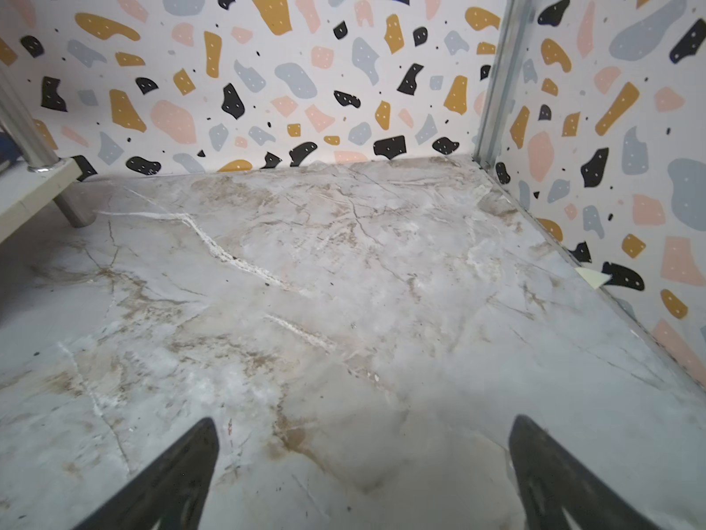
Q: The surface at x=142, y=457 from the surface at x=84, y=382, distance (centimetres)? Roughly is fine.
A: 8 cm.
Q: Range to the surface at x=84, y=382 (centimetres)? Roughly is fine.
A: 22 cm.
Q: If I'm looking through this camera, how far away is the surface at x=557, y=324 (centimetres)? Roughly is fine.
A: 24 cm.
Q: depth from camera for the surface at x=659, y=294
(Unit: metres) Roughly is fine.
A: 0.27 m.
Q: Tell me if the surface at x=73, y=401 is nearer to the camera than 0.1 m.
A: No.
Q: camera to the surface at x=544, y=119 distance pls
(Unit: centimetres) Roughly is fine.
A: 40 cm.
